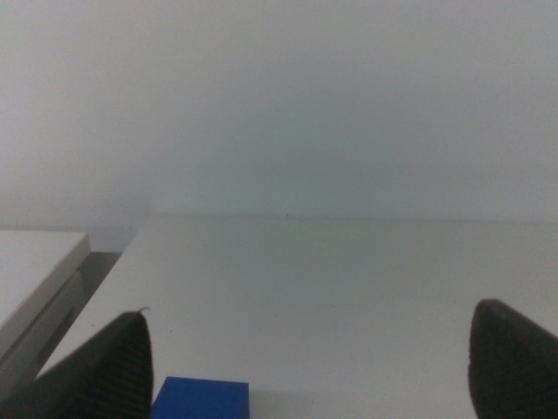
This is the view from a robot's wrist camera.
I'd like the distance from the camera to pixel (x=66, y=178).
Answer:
Approximately 665 mm.
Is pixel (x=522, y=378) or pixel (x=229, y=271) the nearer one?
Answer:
Pixel (x=522, y=378).
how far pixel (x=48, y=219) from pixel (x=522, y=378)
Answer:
Approximately 690 mm.
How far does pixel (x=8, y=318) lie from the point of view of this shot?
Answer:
Approximately 470 mm.
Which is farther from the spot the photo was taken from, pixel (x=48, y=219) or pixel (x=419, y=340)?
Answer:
Pixel (x=48, y=219).
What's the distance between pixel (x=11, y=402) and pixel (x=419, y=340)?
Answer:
Approximately 394 mm.
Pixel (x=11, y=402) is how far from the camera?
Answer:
Approximately 82 mm.
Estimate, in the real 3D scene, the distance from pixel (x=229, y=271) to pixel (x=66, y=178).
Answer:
Approximately 265 mm.
